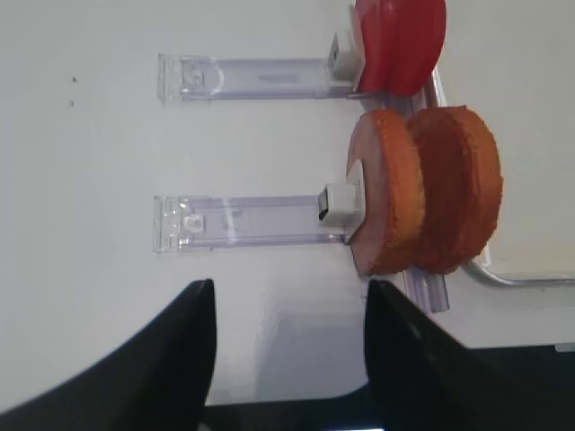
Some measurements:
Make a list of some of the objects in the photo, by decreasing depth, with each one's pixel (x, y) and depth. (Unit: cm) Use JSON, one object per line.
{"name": "white plastic tray", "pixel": [512, 65], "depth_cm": 35.8}
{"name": "clear plastic rail", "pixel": [181, 78], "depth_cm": 33.0}
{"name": "red round wheel", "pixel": [378, 19], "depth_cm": 27.8}
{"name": "red round wheel", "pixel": [420, 39], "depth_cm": 27.1}
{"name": "orange round foam wheel", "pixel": [458, 153], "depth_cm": 22.5}
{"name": "orange round foam wheel", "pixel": [386, 241], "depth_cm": 21.6}

